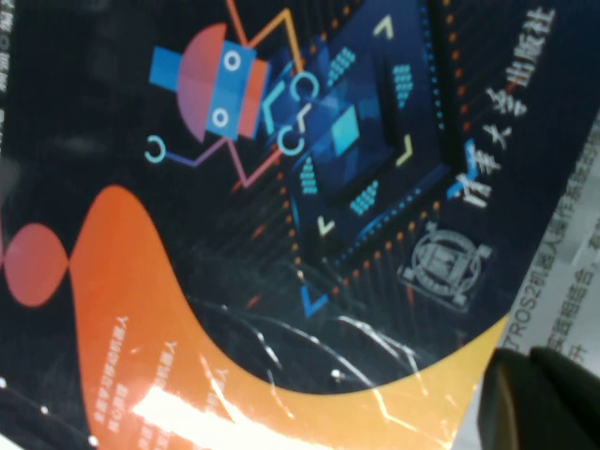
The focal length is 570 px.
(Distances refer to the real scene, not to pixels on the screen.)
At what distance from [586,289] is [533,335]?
1.6 centimetres

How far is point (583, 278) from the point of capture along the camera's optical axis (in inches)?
5.08

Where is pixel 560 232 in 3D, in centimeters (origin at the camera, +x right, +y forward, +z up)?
(5.9, 12.8, 0.1)

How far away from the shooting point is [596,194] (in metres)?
0.125

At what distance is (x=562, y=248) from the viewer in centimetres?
12.9

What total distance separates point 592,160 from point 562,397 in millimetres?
54

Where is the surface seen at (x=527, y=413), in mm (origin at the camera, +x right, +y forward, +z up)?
(35, 89, -27)

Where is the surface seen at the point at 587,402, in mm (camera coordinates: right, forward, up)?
(46, 92, -27)

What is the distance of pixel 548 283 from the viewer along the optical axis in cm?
13.1

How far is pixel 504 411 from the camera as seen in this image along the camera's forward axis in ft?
0.330

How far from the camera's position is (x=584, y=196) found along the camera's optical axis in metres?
0.125

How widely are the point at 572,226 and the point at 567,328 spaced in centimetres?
2.4

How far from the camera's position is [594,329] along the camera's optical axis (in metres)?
0.130

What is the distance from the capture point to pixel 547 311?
0.132 meters

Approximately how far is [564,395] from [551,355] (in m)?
0.017

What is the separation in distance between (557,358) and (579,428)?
2.6cm

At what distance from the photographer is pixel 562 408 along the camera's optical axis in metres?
0.090
